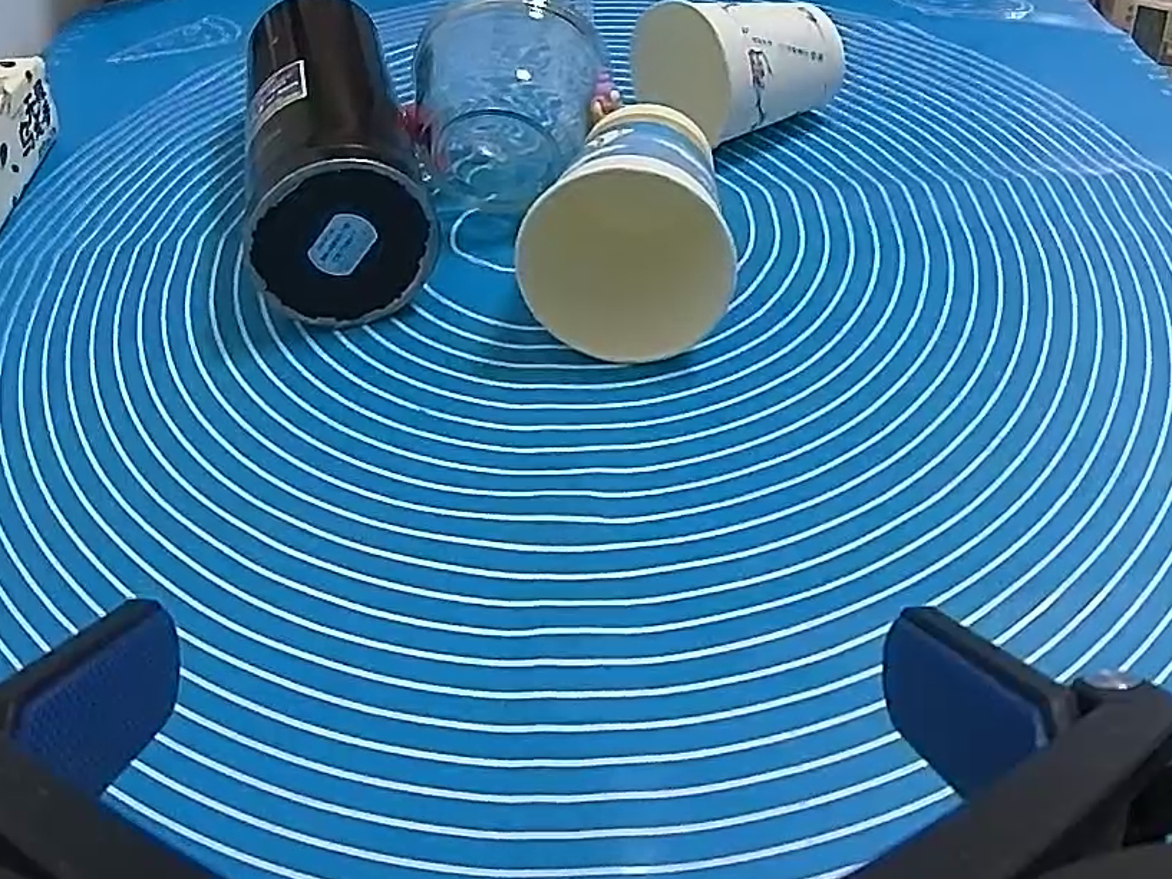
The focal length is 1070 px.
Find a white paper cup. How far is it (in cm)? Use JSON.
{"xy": [729, 66], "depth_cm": 42.0}
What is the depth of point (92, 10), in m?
0.690
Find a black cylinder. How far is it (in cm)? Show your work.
Position in the image: (337, 201)
Edges: (250, 159), (418, 159)
Size in pixels = 418 - 250 = 168 px
True size ≈ 6.0 cm
Distance = focal length * true size / size in pixels = 1070 * 6.0 / 168 = 38.2 cm
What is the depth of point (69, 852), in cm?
6.5
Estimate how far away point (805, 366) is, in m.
0.351
